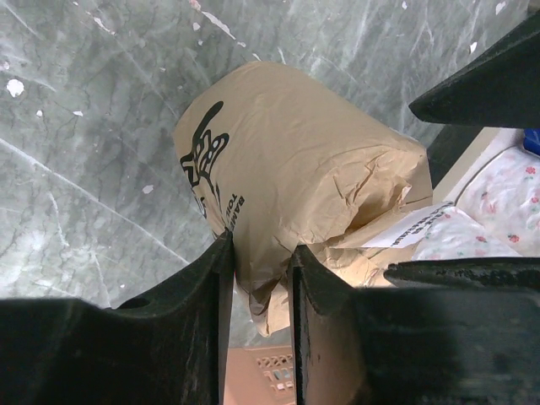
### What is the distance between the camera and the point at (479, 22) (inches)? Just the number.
12

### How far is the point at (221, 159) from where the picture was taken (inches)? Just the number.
6

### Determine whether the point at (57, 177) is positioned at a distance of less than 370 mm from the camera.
Yes.

